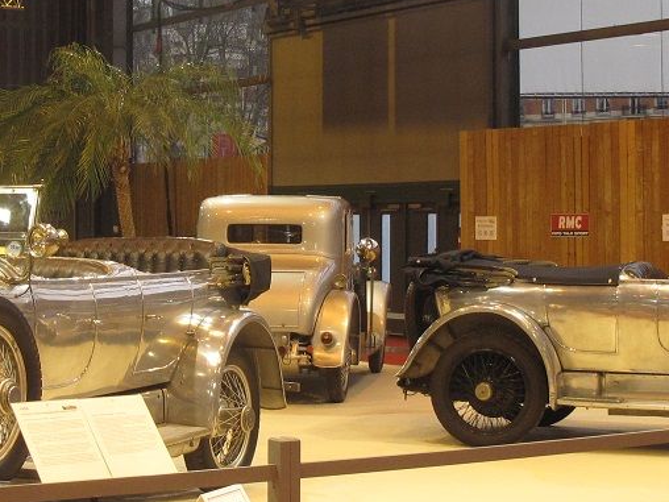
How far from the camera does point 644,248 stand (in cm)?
1592

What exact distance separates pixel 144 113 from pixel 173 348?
13086 mm

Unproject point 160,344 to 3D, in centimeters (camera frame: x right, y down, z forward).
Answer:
(-94, 51, 756)

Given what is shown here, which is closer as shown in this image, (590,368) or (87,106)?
(590,368)

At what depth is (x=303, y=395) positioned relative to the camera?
12.4m

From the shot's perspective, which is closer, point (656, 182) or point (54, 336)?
point (54, 336)

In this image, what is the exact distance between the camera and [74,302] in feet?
22.3

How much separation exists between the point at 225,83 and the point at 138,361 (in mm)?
14332

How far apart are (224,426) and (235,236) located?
4.77 m

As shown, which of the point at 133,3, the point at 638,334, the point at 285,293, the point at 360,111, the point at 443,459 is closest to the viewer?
the point at 443,459

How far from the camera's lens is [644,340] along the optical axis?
919 centimetres

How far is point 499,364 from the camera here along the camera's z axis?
964cm

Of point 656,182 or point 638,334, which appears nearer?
point 638,334

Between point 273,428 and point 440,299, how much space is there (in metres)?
1.54

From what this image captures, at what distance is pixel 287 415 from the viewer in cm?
1117

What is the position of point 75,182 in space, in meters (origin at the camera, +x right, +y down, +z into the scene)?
(-3.93, -1.04, 21.11)

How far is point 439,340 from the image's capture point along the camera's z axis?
9.56 metres

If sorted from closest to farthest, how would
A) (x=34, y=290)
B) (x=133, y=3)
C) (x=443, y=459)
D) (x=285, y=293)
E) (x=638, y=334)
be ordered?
(x=443, y=459)
(x=34, y=290)
(x=638, y=334)
(x=285, y=293)
(x=133, y=3)

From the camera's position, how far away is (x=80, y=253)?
30.2ft

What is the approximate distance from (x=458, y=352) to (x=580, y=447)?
3.94 metres

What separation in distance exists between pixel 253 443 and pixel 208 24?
16.6 m

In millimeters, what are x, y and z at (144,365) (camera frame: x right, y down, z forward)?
(-1016, 611, 7457)

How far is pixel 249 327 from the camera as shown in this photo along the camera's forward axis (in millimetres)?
8144
